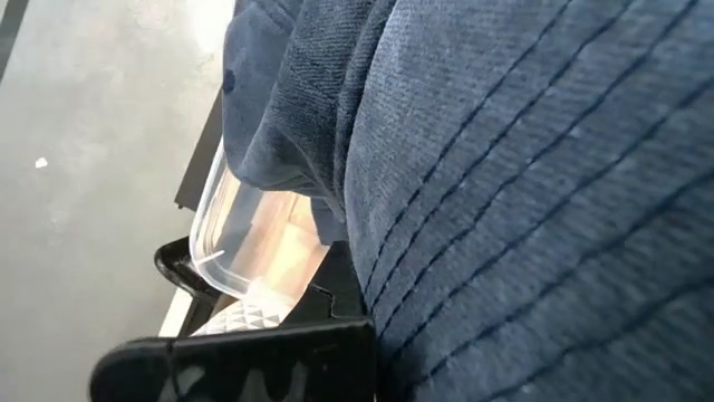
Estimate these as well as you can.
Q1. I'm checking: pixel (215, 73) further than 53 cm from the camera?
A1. Yep

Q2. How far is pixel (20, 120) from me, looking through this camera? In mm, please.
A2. 1287 mm

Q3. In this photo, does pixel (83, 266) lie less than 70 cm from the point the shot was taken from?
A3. Nope

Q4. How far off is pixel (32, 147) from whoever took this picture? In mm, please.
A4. 1291 mm

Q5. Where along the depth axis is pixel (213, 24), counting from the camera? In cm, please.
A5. 120.8 cm

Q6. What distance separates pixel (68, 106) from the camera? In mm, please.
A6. 1269 mm

